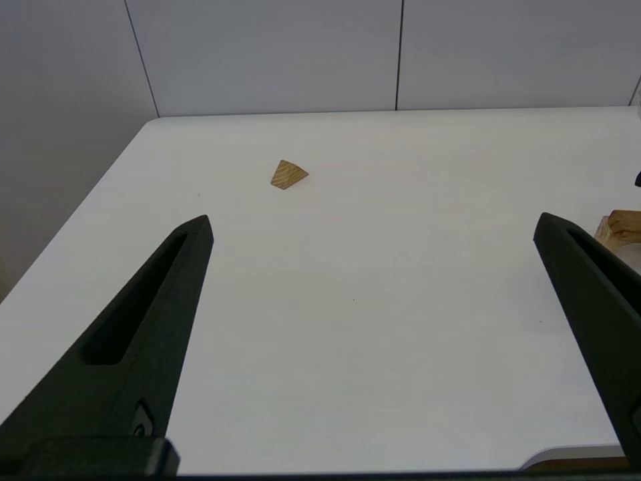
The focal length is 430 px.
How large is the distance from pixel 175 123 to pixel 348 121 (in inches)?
10.87

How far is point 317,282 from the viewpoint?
1.333 feet

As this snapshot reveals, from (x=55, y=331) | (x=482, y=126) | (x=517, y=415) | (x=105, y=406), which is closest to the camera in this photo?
(x=105, y=406)

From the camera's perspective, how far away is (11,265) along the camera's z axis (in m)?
0.986

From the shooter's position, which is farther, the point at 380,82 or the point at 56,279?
the point at 380,82

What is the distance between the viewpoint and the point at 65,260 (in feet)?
1.470

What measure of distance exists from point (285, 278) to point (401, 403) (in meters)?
0.163

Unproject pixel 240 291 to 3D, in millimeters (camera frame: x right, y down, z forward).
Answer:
(-73, 47, 402)

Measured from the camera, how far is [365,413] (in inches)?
11.82

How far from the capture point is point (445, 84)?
2.238 feet

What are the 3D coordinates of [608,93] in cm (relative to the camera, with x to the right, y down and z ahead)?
(47.6, -24.4, 68.1)

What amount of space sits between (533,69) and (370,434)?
0.629 meters

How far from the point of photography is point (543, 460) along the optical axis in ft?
0.889

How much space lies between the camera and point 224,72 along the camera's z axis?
0.688m

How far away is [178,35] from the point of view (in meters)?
0.656

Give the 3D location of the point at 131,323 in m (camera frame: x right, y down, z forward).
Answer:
(-0.036, 0.016, 0.085)

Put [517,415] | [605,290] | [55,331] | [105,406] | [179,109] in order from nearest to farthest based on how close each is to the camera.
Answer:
[105,406] < [605,290] < [517,415] < [55,331] < [179,109]

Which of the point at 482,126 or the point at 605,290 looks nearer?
the point at 605,290

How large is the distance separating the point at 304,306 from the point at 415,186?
0.232m

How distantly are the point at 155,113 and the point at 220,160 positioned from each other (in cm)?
21.6

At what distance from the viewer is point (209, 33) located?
2.139 ft

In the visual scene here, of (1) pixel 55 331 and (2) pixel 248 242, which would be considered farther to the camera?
(2) pixel 248 242
